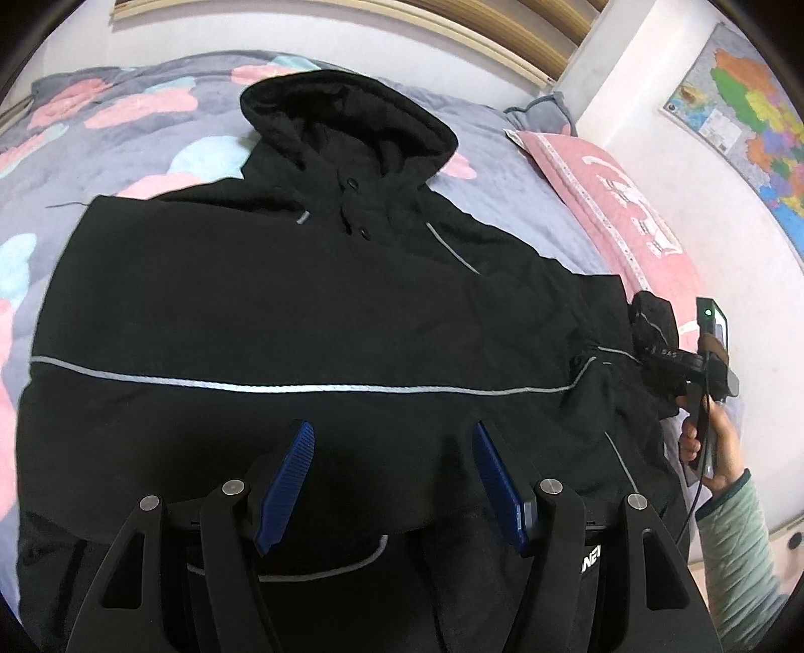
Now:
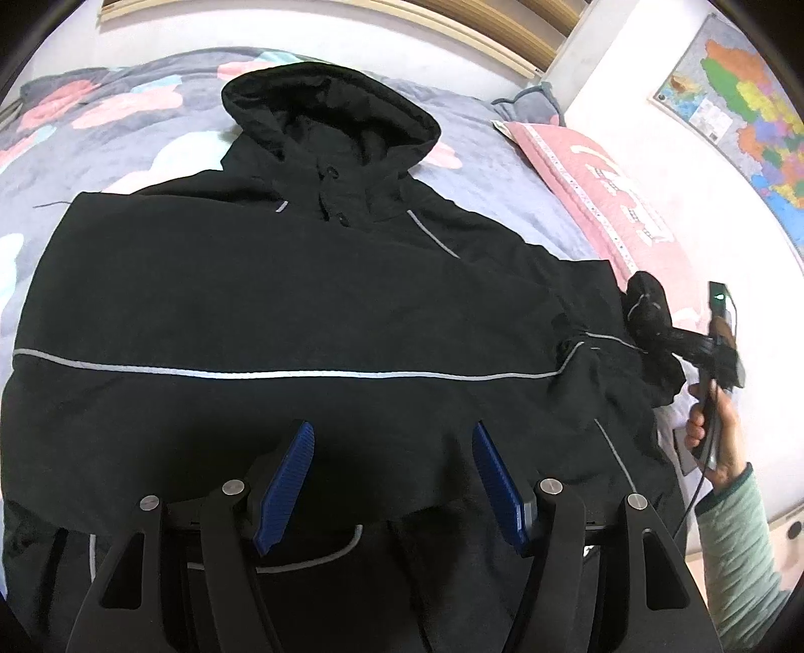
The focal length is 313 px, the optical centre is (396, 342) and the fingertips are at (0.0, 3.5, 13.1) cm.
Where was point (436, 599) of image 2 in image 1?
[454, 605]
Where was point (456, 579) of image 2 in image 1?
[472, 586]
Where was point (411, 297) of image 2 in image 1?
[431, 312]
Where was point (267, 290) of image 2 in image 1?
[291, 303]
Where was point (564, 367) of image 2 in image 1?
[576, 381]
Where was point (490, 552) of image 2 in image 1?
[504, 559]
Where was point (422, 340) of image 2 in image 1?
[440, 355]
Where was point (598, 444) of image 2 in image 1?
[607, 456]
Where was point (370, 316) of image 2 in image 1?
[391, 330]
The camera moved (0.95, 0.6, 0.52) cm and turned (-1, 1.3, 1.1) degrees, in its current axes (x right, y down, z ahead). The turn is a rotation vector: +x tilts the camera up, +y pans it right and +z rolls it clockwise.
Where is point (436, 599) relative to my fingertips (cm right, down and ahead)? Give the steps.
Same point in image 1: (454, 605)
Lens distortion: too large to triangulate
Depth by eye ≈ 11.5 cm
Right of the camera ≈ 2.0 cm
Down from the camera ≈ 12.7 cm
Offset = (right, down, depth) − fingertips = (2.0, 12.7, 11.5) − (0.0, 3.5, 13.1) = (2.0, 9.2, -1.6) cm
Is that point where the fingertips would close? no
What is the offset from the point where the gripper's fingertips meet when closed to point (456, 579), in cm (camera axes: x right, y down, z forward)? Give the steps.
Same point in image 1: (472, 586)
Lens distortion: too large to triangulate
Depth by eye ≈ 12.3 cm
Right of the camera ≈ 3.0 cm
Down from the camera ≈ 12.1 cm
Offset = (right, down, depth) − fingertips = (3.0, 12.1, 12.3) − (0.0, 3.5, 13.1) = (3.0, 8.6, -0.8) cm
Is that point where the fingertips would close? no
